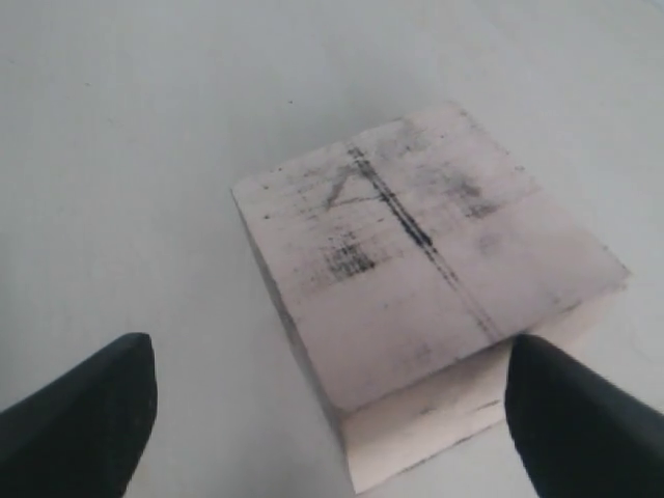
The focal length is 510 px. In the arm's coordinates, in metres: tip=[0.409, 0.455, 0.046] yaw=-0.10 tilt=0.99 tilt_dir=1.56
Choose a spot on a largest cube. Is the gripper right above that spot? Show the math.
Largest cube: pixel (415, 269)
Where the gripper would land: (337, 372)
Error right in the picture ≈ 0.020 m
Error up in the picture ≈ 0.021 m
Picture right, in the arm's axes = (cos(yaw), sin(yaw)) = (cos(-0.10), sin(-0.10)) = (0.995, -0.100)
Picture up, in the arm's axes = (-sin(yaw), cos(yaw)) = (0.100, 0.995)
Move = error right * picture right + error up * picture up = 0.020 * (0.995, -0.100) + 0.021 * (0.100, 0.995) = (0.022, 0.019) m
Target = tip + move = (0.409, 0.455) + (0.022, 0.019) = (0.431, 0.474) m
Distance to move = sqrt(0.022^2 + 0.019^2) = 0.029 m
Lined up (within 0.02 m)? 0.029 >= 0.02, so no
